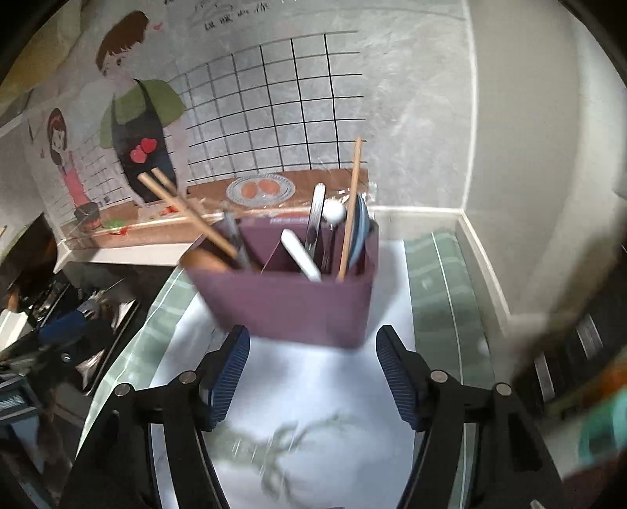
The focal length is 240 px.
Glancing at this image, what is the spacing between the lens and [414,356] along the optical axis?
8.3 cm

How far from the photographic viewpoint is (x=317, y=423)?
186mm

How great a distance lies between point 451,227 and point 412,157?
12.1 centimetres

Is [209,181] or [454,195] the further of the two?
[209,181]

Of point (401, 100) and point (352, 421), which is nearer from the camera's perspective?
point (352, 421)

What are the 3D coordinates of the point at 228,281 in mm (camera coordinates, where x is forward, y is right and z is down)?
(201, -73, 14)

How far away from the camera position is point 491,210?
21.9 centimetres

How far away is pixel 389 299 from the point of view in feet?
0.920

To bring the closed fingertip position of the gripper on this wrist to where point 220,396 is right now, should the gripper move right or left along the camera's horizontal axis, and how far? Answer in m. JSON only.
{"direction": "left", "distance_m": 0.033}

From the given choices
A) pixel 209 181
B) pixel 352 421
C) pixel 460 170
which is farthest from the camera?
pixel 209 181

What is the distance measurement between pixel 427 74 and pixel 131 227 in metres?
0.647

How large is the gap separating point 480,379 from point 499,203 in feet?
0.602

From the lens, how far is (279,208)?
0.369 metres

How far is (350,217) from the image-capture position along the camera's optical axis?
0.202 meters

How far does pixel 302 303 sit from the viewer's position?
7.76 inches

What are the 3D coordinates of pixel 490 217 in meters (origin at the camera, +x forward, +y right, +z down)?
(0.222, 0.208, -0.057)

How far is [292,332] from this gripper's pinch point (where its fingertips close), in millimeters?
109

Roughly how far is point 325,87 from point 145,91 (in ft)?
0.981

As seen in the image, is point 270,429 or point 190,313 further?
point 190,313

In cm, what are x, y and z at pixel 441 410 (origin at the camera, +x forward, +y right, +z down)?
(5.5, 3.8, 4.3)

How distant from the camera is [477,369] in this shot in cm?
17.9

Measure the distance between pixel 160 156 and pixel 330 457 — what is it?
0.491 metres

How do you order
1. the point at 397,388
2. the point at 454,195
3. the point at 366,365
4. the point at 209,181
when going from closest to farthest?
the point at 397,388
the point at 366,365
the point at 454,195
the point at 209,181

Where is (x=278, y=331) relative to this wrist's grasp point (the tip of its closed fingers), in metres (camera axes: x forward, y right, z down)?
(0.109, -0.036, 0.030)

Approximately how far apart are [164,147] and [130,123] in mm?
103

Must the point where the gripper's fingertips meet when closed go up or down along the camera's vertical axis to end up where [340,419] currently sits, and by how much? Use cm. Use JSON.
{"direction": "down", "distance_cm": 10.3}

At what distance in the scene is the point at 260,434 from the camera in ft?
0.595
